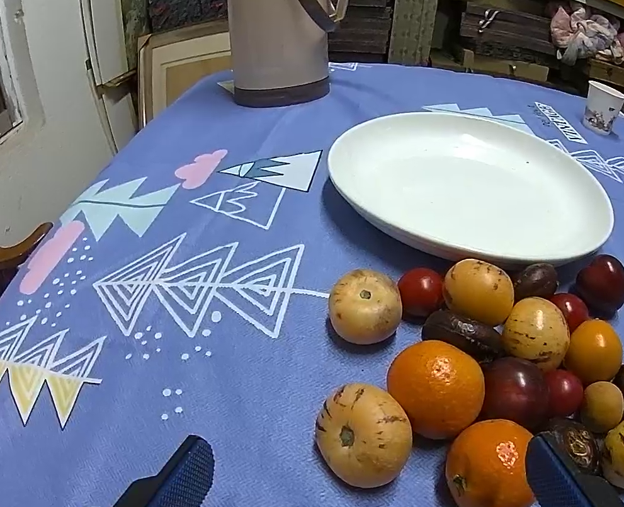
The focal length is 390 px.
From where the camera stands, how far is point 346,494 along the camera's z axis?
15.2cm

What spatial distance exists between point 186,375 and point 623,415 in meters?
0.254

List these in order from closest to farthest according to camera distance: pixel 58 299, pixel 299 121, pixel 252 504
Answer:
pixel 252 504 < pixel 58 299 < pixel 299 121

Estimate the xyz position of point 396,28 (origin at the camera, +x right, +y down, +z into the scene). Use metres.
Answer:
(0.287, -0.907, 1.328)

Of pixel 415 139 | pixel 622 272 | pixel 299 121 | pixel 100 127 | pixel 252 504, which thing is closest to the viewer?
pixel 252 504

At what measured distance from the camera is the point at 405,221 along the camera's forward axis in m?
0.299

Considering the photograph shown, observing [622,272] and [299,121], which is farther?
[299,121]

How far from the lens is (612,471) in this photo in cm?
12.1

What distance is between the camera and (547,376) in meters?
0.168

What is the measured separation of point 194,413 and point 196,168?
29.8 centimetres

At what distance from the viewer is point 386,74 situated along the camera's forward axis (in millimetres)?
670

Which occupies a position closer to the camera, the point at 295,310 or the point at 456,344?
the point at 456,344

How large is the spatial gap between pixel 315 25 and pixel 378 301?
1.565ft

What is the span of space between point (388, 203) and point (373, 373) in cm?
16.1

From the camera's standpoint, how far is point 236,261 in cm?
28.7

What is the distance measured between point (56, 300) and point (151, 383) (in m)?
0.138

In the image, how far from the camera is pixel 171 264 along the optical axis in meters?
0.293

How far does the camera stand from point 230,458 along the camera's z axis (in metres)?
0.171

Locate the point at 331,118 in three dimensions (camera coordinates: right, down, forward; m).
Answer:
(0.021, -0.185, 0.505)

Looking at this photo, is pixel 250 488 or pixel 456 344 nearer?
pixel 250 488

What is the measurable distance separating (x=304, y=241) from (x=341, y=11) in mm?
447

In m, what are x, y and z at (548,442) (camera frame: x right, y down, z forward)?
(0.065, 0.050, 0.083)

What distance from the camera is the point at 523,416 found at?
14.6 centimetres
